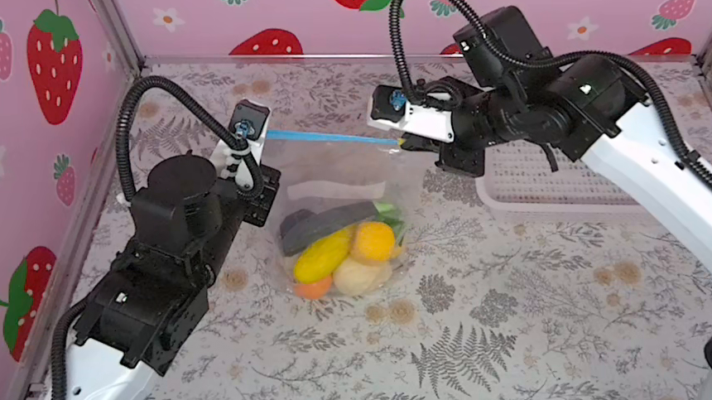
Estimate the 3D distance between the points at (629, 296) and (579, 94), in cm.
55.6
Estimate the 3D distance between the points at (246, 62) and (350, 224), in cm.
52.2
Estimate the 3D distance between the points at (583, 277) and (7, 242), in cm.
84.3
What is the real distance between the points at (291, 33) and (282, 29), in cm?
1.9
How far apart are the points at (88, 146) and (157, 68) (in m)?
0.206
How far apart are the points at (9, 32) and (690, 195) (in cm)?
90.1
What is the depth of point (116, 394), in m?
0.459
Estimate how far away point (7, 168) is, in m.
0.863
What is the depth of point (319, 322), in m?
0.902
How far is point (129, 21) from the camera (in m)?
1.197
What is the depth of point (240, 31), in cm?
122.9
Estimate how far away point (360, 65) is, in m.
1.238
